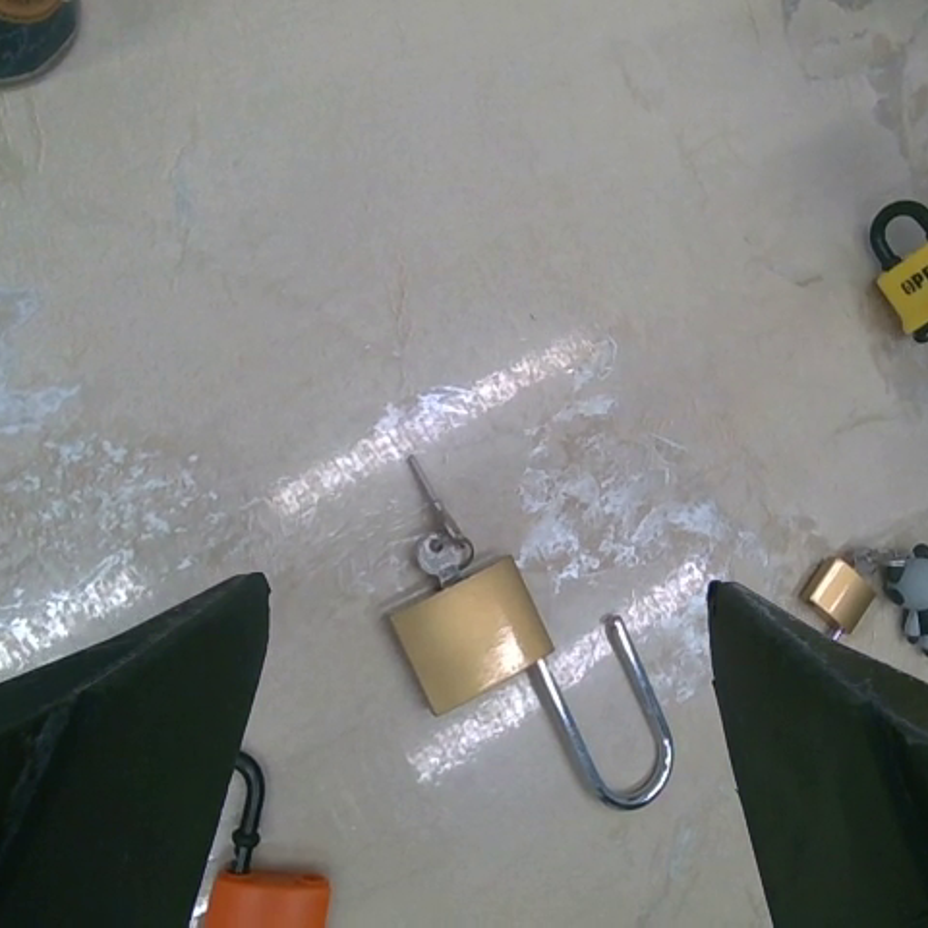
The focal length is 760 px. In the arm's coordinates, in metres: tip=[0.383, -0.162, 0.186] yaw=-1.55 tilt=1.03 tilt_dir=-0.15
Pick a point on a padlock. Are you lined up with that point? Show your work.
Padlock: pixel (925, 281)
Where the gripper would land if it went straight down: (390, 594)
Gap right in the image ≈ 0.260 m
Gap up in the image ≈ 0.157 m
Image right, in the arm's axes = (cos(yaw), sin(yaw)) = (cos(-1.55), sin(-1.55)) = (0.021, -1.000)
Image up, in the arm's axes = (-sin(yaw), cos(yaw)) = (1.000, 0.021)
Move = gap right × image right + gap up × image up = 0.260 × (0.021, -1.000) + 0.157 × (1.000, 0.021) = (0.162, -0.257) m
Target = tip + move = (0.383, -0.162) + (0.162, -0.257) = (0.545, -0.419) m
Distance to move = √(0.162² + (-0.257)²) = 0.304 m
Lined up (within 0.02 m)? 0.304 ≥ 0.02, so no
